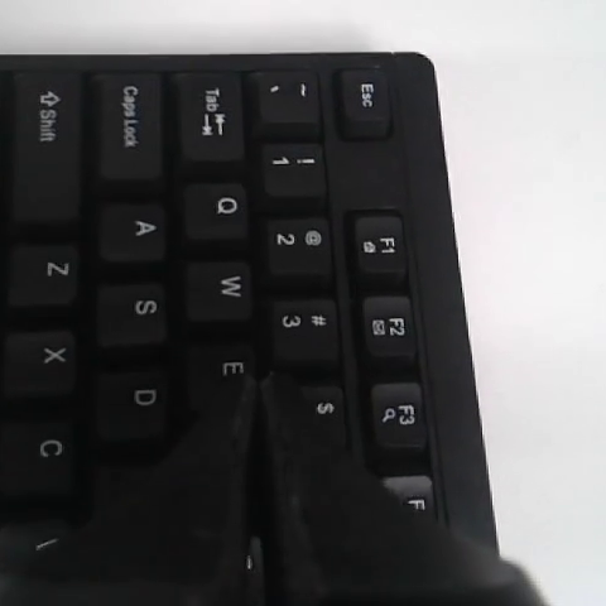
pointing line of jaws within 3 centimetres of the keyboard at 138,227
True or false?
False.

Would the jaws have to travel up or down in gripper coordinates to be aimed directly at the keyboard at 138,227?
Up.

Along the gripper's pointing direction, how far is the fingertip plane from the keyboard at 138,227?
3.5 centimetres.

